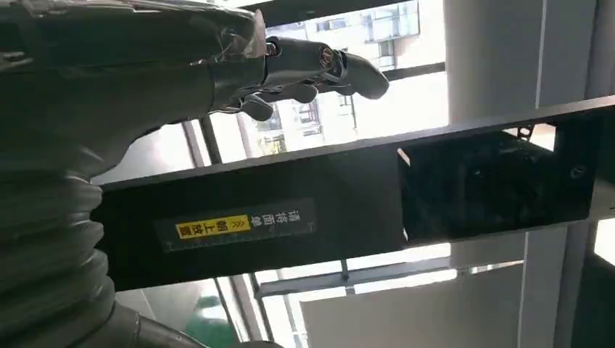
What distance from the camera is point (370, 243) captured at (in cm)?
40.7

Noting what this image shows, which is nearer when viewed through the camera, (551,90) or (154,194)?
(154,194)

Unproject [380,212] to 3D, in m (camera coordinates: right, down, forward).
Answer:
(0.085, 0.046, 0.393)

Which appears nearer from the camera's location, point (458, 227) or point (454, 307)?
point (458, 227)

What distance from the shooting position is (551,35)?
5.464 feet

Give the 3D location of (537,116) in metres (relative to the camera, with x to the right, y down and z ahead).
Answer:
(0.255, -0.067, 0.349)

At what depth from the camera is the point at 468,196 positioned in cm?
38.2

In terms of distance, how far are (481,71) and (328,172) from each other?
74.56 inches

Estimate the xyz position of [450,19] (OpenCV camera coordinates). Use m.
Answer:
(0.825, -0.938, 1.852)

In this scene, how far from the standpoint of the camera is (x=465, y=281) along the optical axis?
6.983 ft

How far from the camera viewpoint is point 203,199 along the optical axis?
1.276 feet

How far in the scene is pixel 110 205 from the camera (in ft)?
1.29

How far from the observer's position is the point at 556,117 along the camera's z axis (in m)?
0.34

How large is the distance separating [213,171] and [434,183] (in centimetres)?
27.3

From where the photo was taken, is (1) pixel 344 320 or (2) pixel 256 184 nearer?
(2) pixel 256 184

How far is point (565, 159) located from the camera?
0.36m

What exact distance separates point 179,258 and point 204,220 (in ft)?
0.23

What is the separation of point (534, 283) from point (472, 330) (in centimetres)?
52.9

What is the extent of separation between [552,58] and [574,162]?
1780mm

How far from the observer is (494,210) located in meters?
0.39

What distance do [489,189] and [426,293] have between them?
2026 millimetres
